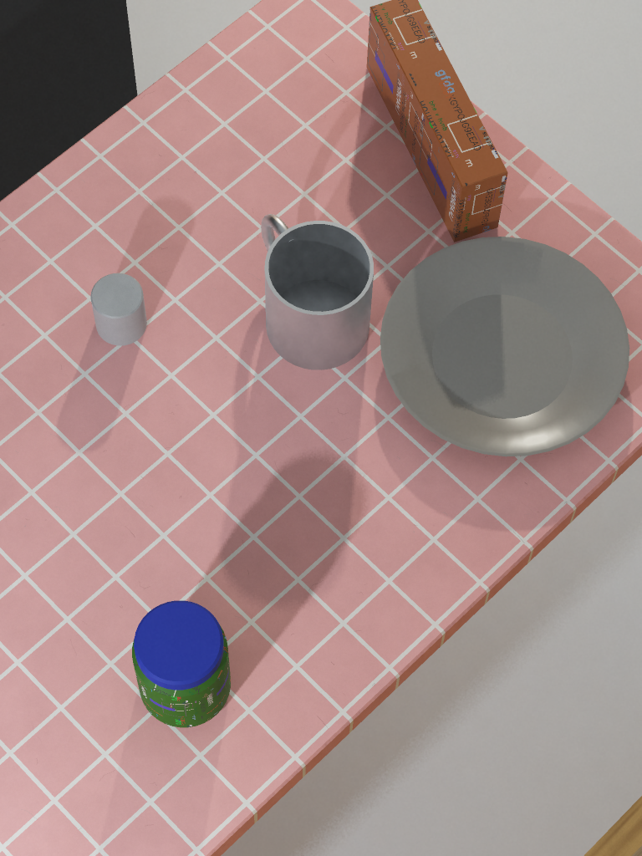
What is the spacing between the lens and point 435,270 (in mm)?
1573

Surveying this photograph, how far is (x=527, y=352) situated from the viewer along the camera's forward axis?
5.115ft

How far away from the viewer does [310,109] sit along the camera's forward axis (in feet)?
5.459

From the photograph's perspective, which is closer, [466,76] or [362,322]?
[362,322]

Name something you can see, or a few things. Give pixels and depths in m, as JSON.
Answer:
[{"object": "mug", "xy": [316, 283], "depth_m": 1.584}, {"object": "box", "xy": [435, 118], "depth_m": 1.559}]

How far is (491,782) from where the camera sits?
2.079 meters

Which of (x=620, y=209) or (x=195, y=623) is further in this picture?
(x=620, y=209)

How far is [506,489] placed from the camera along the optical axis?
4.956 feet

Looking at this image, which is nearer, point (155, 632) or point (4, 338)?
point (155, 632)

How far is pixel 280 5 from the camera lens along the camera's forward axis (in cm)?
171.2

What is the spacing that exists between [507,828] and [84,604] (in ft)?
2.500

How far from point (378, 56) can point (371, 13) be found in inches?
1.57

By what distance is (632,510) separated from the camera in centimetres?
222.0

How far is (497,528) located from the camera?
1.496m

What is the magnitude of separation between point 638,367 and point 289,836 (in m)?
0.747

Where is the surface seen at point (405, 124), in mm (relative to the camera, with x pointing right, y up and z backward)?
(71, 256, -1625)

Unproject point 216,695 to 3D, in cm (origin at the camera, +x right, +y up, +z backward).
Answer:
(-7.5, -19.2, -138.5)

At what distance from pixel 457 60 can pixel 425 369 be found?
1.041 metres
